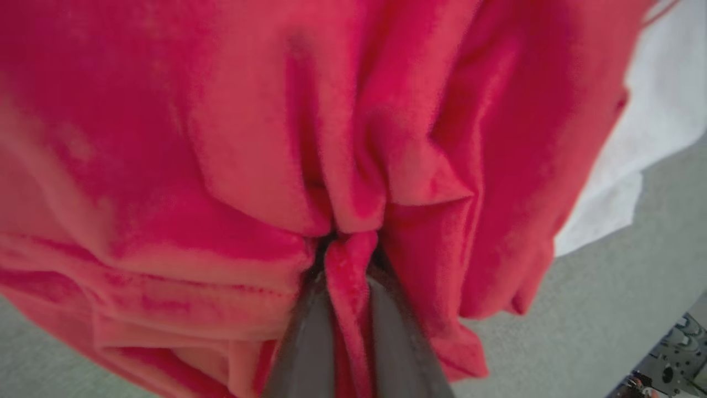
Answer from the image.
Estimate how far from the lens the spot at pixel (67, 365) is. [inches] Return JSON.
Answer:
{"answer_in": 3.5}
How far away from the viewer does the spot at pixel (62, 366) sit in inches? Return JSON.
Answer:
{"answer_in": 3.5}
